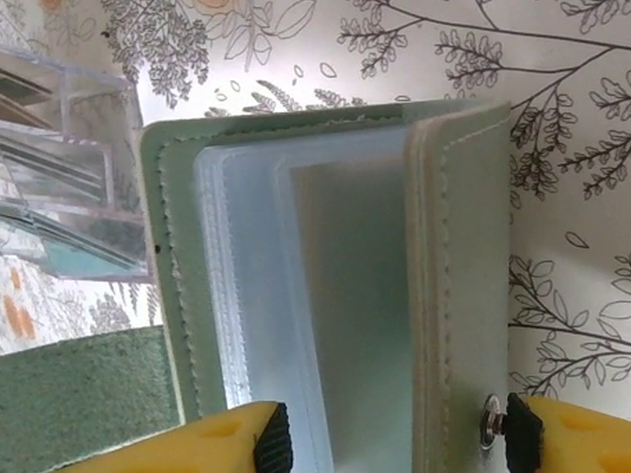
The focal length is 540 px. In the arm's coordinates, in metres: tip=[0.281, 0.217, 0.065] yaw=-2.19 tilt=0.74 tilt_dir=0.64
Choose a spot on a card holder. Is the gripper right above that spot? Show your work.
Card holder: pixel (459, 246)
Where the gripper would land: (540, 321)
Gap right in the picture ≈ 0.007 m (measured parallel to the ground, though from here the point appears left of the landing spot)
Gap up in the picture ≈ 0.032 m
Picture right, in the arm's axes = (cos(yaw), sin(yaw)) = (cos(-2.19), sin(-2.19)) = (-0.580, -0.814)
Picture up, in the arm's axes = (-sin(yaw), cos(yaw)) = (0.814, -0.580)
Move = gap right · picture right + gap up · picture up = 0.007 · (-0.580, -0.814) + 0.032 · (0.814, -0.580) = (0.022, -0.024) m
Target = tip + move = (0.281, 0.217) + (0.022, -0.024) = (0.303, 0.193) m
Distance to move = √(0.022² + (-0.024)²) = 0.033 m
Lined up (within 0.02 m)? 0.033 ≥ 0.02, so no
